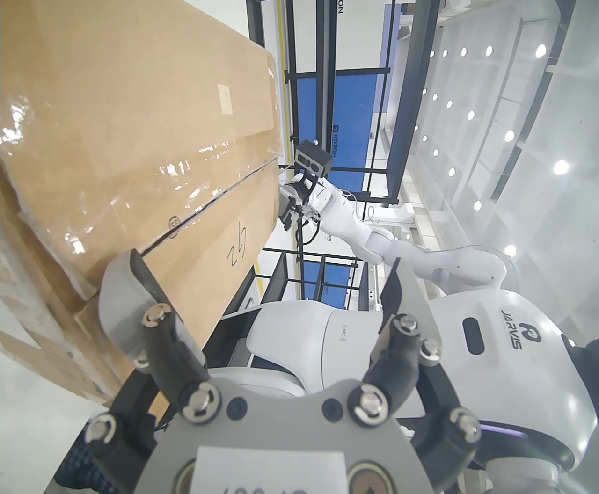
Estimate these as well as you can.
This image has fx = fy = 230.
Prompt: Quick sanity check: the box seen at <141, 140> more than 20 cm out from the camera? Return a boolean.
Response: False

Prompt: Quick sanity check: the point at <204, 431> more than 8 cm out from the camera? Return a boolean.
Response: False

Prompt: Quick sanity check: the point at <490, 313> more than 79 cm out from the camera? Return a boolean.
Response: False

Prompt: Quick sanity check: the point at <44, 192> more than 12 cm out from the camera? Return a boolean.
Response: False

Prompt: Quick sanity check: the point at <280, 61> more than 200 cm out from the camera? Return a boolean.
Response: True

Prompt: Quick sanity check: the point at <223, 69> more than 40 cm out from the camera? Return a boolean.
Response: False

